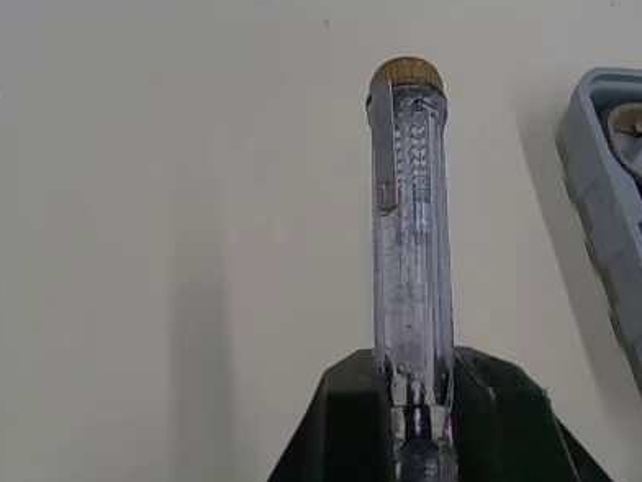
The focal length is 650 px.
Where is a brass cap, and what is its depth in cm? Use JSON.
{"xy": [403, 69], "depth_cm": 10.4}
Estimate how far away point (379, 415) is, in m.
0.076
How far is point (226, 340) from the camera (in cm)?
16.8
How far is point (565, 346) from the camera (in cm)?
18.5
